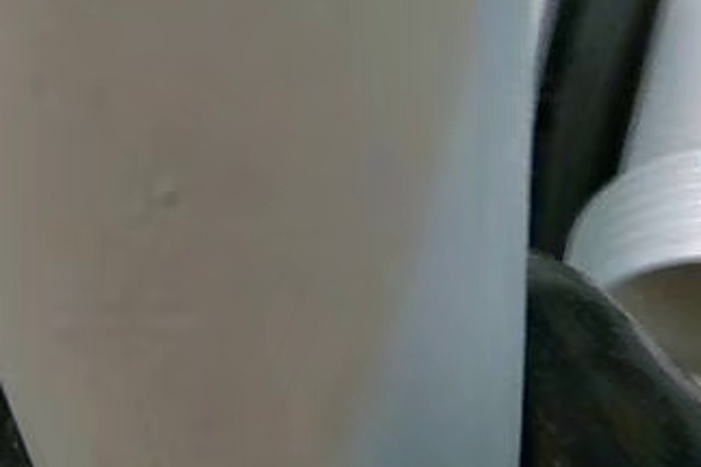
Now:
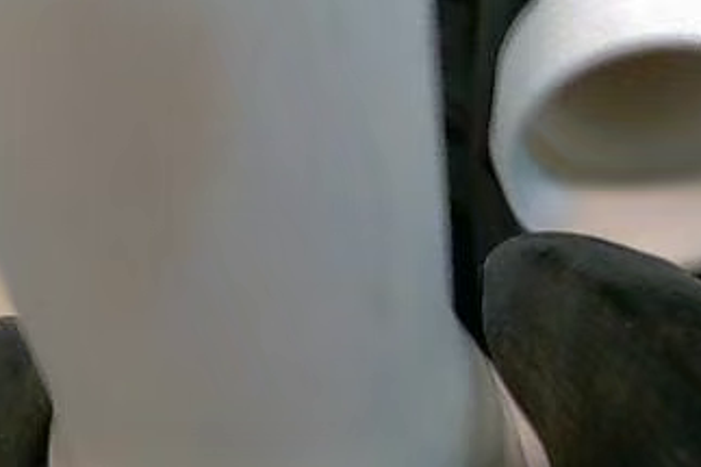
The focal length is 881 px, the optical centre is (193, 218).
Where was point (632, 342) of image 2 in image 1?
on the gripper
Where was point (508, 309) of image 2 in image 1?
on the gripper
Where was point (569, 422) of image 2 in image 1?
on the gripper
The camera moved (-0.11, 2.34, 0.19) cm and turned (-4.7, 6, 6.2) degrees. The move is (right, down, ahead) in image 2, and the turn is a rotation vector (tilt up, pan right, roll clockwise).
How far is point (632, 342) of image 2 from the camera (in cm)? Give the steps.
In image 1: it moves with the camera, so can't triangulate
Estimated depth ≈ 6.9 cm
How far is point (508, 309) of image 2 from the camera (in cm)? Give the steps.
In image 1: it moves with the camera, so can't triangulate
Estimated depth ≈ 8.7 cm
